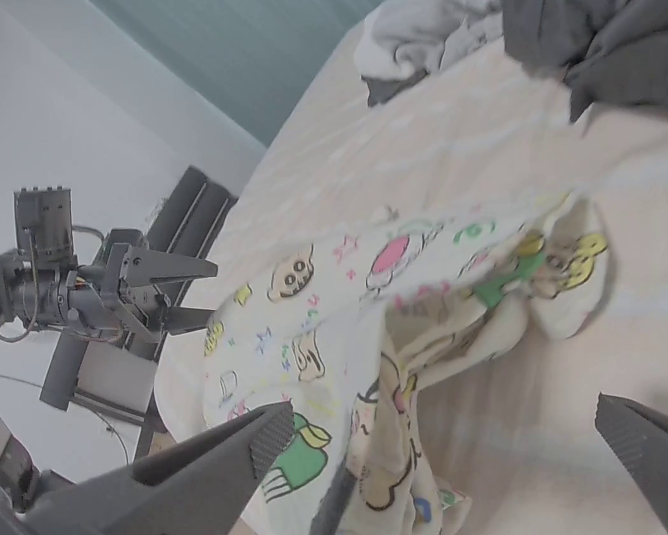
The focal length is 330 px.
camera range to pixel x=175, y=230: 210.2 centimetres
camera-to-pixel x=510, y=333 distance: 14.5 centimetres
pixel x=587, y=123 to pixel x=510, y=333 straight line: 16.5 centimetres
pixel x=253, y=205 depth estimate: 74.9 centimetres
depth reading for pixel x=249, y=103: 216.0 centimetres
